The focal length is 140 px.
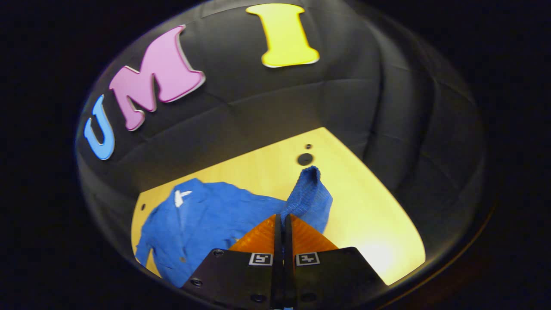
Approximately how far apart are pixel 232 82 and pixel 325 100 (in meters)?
0.323

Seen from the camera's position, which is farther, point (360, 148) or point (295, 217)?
point (360, 148)

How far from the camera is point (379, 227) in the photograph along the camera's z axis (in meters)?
0.188

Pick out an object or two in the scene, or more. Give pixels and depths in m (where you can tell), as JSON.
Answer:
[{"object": "yellow table", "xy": [366, 206], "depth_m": 0.240}, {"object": "sleeve", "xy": [308, 194]}]

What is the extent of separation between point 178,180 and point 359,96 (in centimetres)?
90.6

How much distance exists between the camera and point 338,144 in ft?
1.417

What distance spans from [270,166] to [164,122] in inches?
15.76

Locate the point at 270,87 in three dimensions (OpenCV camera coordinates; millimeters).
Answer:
(-17, -238, 361)

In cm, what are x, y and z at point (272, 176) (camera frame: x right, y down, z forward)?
(-1.2, 6.0, 40.5)

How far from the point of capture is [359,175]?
1.020ft

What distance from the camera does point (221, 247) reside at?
0.240 m

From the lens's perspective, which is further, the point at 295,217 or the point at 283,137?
the point at 283,137

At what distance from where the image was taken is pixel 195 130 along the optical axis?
1.292 feet

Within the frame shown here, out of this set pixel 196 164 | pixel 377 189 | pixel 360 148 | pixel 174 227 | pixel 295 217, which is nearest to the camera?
pixel 295 217

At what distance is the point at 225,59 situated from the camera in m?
0.256

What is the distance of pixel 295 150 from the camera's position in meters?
0.472

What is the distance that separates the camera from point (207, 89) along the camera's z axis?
307 mm

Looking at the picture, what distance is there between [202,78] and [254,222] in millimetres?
445
